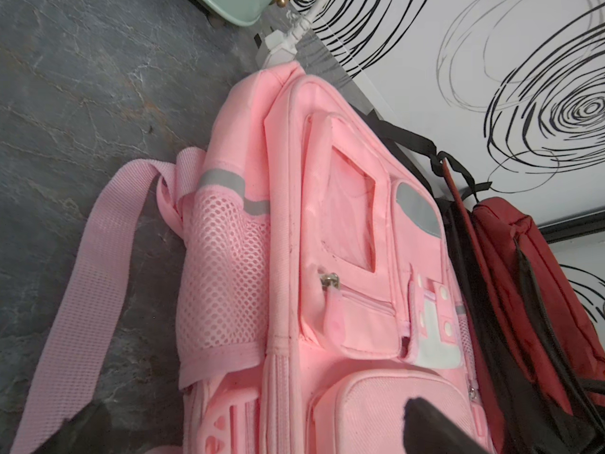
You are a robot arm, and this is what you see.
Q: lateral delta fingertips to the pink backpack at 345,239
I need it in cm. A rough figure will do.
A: 6 centimetres to the right
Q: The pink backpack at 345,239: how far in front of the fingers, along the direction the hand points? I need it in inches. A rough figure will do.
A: Approx. 5 inches
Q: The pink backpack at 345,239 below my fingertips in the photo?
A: No
